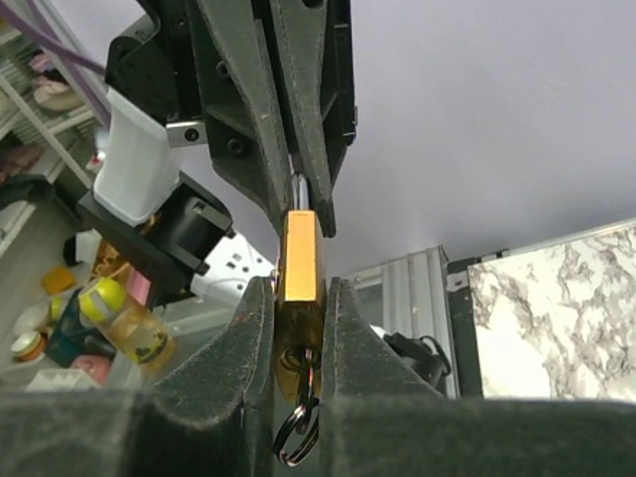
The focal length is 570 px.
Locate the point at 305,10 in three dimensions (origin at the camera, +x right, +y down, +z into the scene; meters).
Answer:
(-0.004, -0.075, 0.183)

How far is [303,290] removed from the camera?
0.400ft

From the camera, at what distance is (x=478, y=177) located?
29.66 inches

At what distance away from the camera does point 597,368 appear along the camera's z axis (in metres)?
0.608

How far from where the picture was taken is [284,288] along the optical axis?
123 mm

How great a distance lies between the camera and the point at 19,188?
2.420 metres

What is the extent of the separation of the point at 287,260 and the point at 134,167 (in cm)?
35.8

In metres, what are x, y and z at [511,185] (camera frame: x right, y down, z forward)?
(0.261, -0.072, 0.755)

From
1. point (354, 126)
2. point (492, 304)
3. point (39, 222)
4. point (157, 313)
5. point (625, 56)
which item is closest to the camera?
point (354, 126)

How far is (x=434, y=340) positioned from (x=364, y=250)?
0.651 feet

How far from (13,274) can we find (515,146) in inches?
98.84

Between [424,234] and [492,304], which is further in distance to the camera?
[424,234]

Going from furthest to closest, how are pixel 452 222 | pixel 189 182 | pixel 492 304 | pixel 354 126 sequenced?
pixel 452 222 > pixel 492 304 > pixel 189 182 > pixel 354 126

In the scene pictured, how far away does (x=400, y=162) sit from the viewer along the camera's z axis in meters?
0.747

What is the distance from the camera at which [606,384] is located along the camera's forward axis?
590 millimetres

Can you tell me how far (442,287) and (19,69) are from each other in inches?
87.16

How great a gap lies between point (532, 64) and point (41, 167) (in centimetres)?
246.2

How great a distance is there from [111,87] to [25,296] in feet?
8.566

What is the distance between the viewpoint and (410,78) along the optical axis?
666 millimetres

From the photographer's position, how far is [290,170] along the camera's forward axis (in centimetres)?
17.5

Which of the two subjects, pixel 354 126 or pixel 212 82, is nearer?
pixel 212 82

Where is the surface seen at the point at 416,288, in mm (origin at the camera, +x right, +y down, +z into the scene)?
(140, 71, 809)
